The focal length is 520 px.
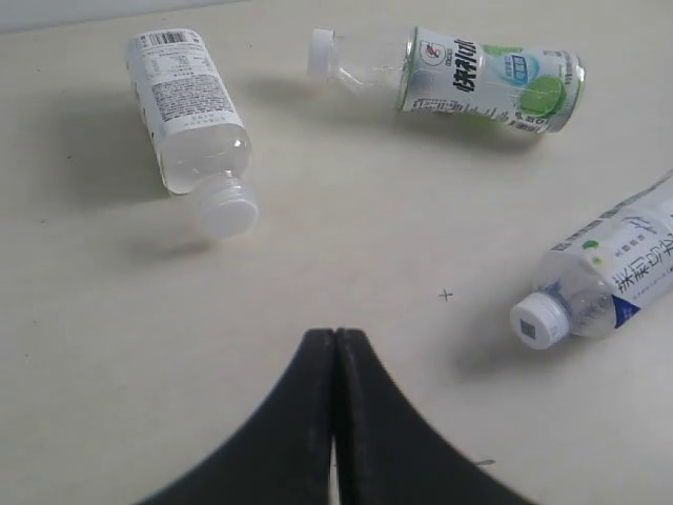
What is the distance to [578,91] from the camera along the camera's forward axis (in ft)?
1.364

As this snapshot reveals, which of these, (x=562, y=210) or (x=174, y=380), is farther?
(x=562, y=210)

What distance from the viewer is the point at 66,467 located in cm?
26.7

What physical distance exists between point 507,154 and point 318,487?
1.390 ft

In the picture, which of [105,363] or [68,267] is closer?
[105,363]

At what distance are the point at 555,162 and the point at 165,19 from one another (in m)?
0.388

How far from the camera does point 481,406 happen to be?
0.311 meters

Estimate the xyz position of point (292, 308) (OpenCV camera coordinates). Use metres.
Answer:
(-0.027, 0.051, 0.334)

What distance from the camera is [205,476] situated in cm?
6.3

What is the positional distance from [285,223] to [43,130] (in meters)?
0.203

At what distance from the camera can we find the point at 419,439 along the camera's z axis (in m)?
0.074

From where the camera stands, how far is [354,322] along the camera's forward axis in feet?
1.094

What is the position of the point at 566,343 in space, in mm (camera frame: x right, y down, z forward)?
(152, 75, 343)

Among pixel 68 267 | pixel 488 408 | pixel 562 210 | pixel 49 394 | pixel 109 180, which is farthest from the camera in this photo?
pixel 562 210

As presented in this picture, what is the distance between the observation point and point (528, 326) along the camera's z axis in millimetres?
313

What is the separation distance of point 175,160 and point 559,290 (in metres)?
0.258

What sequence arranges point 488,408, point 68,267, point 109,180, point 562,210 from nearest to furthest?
point 488,408, point 68,267, point 109,180, point 562,210

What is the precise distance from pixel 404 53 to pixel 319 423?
1.283 feet

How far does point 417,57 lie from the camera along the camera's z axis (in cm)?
41.3

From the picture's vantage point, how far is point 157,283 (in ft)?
1.097

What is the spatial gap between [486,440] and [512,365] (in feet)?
0.172

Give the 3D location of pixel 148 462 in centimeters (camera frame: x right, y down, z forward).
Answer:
(-9.7, 12.1, 27.2)

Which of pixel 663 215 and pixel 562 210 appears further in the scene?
pixel 562 210
